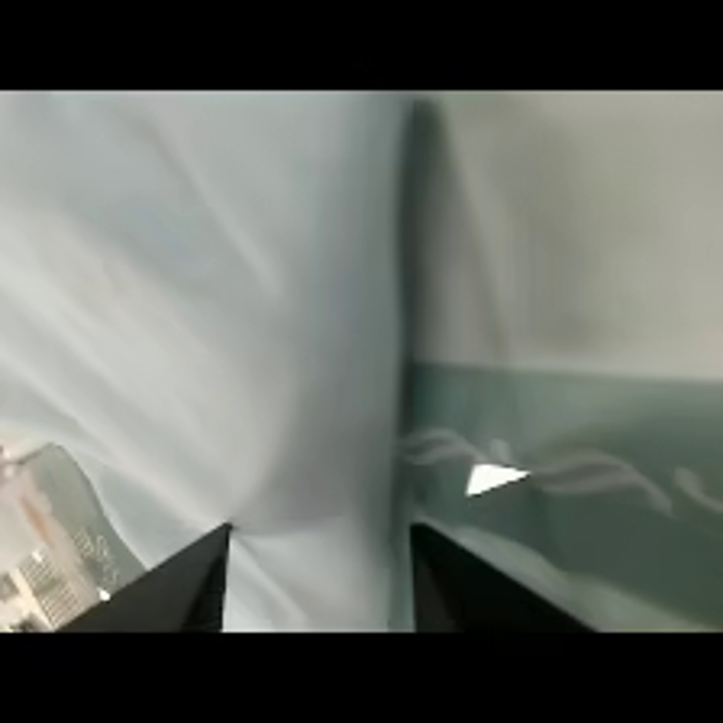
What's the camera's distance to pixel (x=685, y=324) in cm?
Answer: Roughly 11.2 cm.
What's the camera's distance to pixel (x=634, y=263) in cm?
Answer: Roughly 11.4 cm.
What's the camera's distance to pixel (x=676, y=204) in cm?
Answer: Roughly 10.5 cm.
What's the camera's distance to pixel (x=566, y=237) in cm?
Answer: Roughly 12.0 cm.
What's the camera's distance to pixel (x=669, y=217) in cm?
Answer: Roughly 10.6 cm.
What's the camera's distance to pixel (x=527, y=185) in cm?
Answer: Roughly 12.0 cm.
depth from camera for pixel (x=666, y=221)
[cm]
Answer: 10.7 cm.
